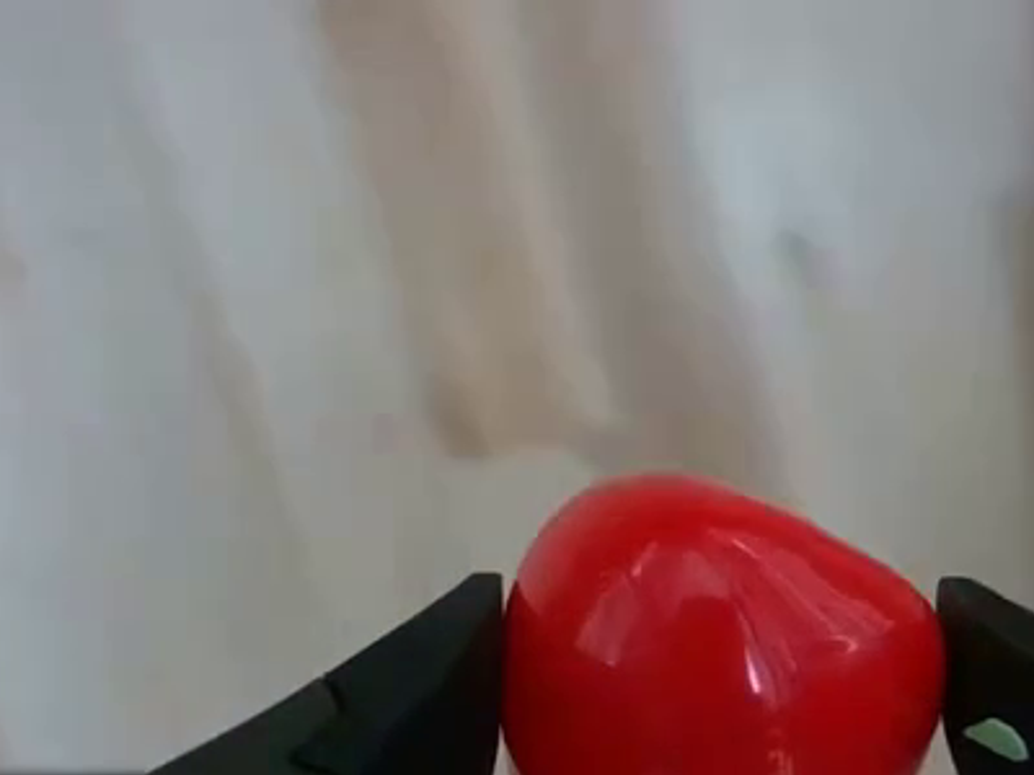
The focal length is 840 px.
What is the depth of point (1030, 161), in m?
0.214
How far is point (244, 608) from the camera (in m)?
0.218
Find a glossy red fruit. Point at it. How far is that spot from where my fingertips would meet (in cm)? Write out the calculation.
Where the fingertips would meet: at (724, 611), depth ≈ 10.9 cm
Glossy red fruit: at (725, 675), depth ≈ 8.8 cm
Forward = object depth − fingertip depth = 8.8 − 10.9 = -2.1 cm
Right of the fingertips ≈ -0.2 cm
Down from the fingertips ≈ 0.3 cm
Distance = √(forward² + right² + down²) = √((-2.1)² + (-0.2)² + 0.3²) = 2.1 cm
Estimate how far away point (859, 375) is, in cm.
21.9
